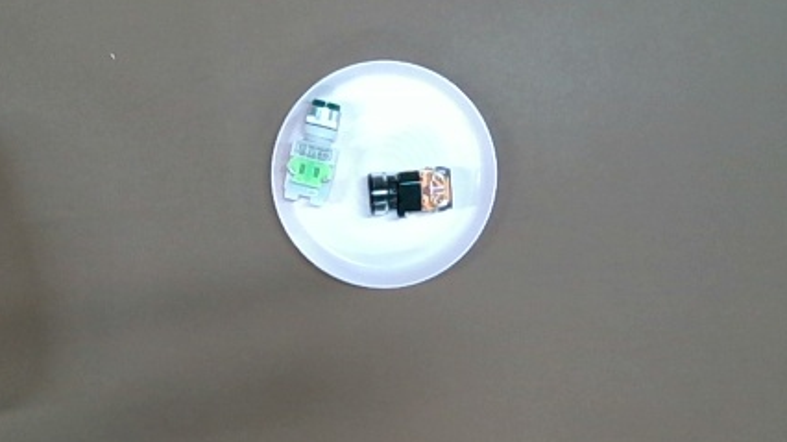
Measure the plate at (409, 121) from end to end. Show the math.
Real size ≈ 18.5 cm
Opposite edges: (384, 61), (384, 287)
Size in pixels = 287 - 61 = 226 px
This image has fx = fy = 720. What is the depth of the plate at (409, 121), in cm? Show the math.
Distance from the camera = focal length · real size / size in pixels = 720 · 18.5 / 226 = 58.9 cm
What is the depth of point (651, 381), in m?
0.625
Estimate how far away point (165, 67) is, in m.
0.592
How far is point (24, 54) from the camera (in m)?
0.592
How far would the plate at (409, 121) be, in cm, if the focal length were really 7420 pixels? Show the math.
Distance from the camera = focal length · real size / size in pixels = 7420 · 18.5 / 226 = 607.4 cm
